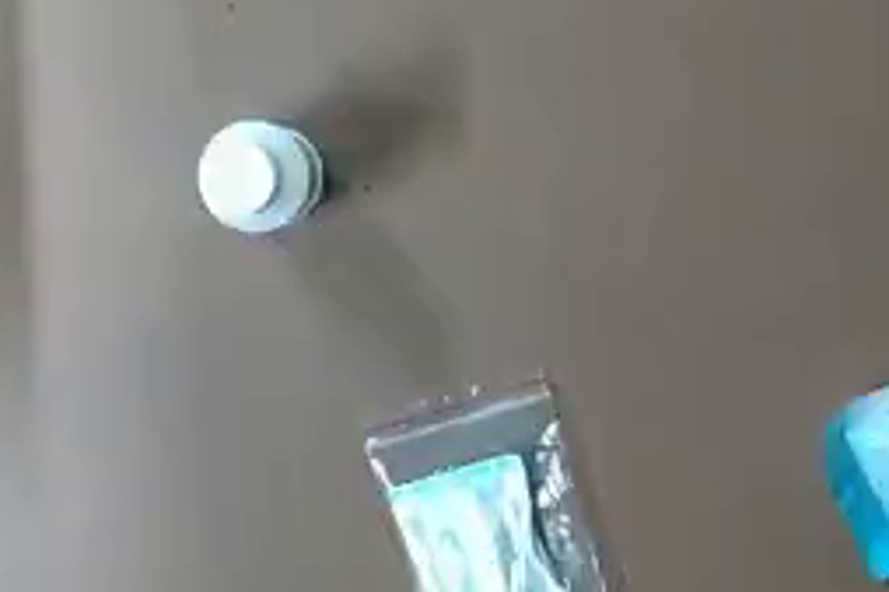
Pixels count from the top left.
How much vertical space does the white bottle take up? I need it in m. In this pose, the height of the white bottle is 0.091 m.
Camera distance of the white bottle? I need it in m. The camera's distance to the white bottle comes out to 0.534 m.
